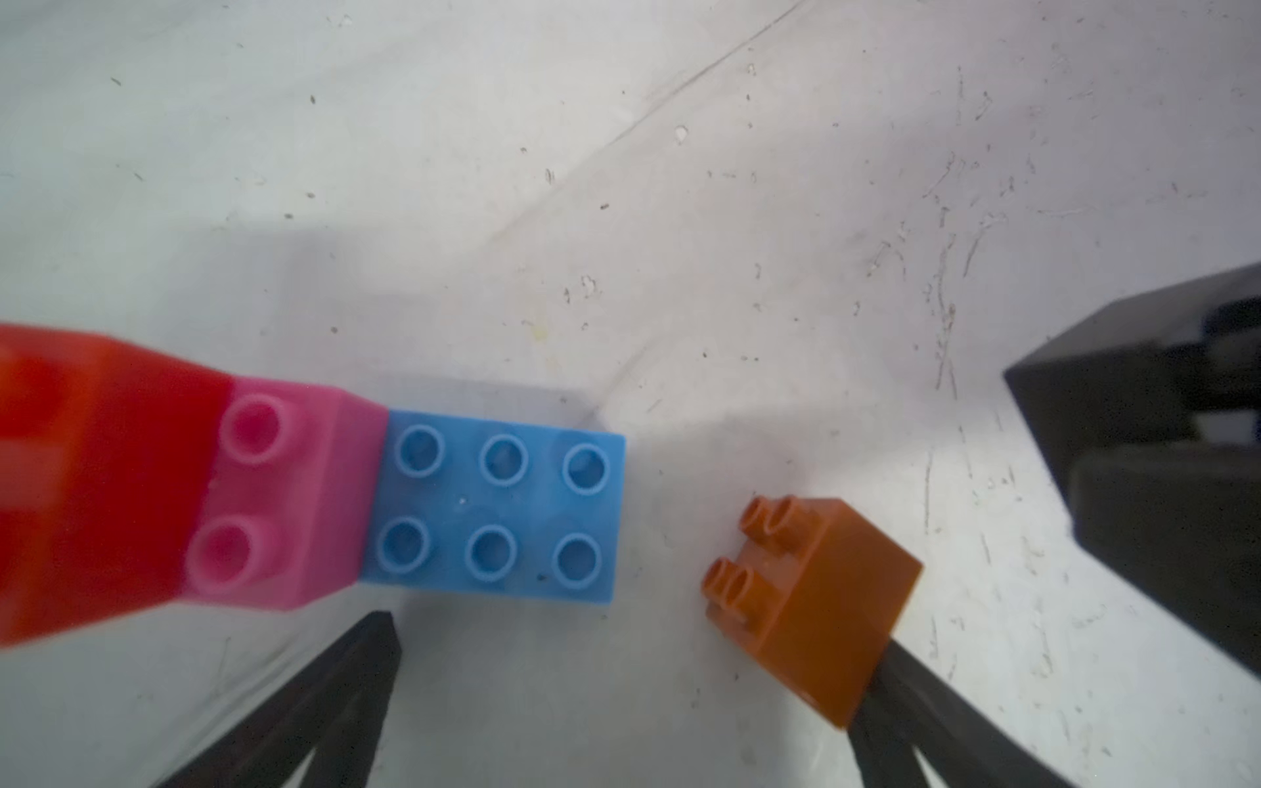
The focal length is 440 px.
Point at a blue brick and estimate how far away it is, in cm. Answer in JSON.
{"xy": [496, 504], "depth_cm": 8.7}
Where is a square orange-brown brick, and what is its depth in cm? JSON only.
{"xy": [812, 592], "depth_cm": 7.9}
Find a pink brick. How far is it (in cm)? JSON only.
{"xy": [282, 523], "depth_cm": 6.5}
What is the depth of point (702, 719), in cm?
10.1
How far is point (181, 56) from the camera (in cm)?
12.1
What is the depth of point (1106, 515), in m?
0.062
